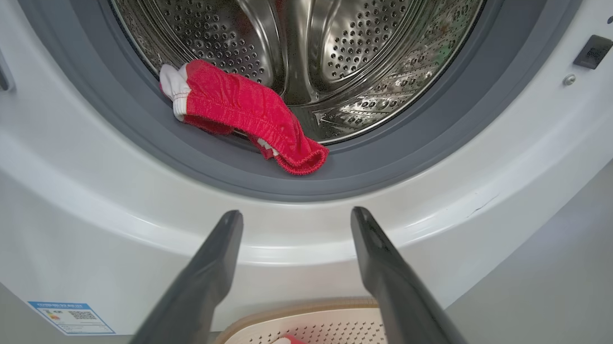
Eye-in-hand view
(1) Order the spot at (281, 113) and the spot at (342, 51) by distance to the camera: which is closest?
Solution: spot at (281, 113)
(2) does the spot at (567, 320) exceed 250 mm in distance from the camera
Solution: yes
(3) How far back from the lens is the spot at (464, 164)? I need it in millimetres.
Solution: 242
(4) How far away from the viewer does the spot at (471, 225) sit? I need it in millimetres.
Solution: 279
(5) Estimate, in the real 3D scene, the distance from the spot at (464, 164) to the spot at (342, 51). I need it in millimetres.
Solution: 292
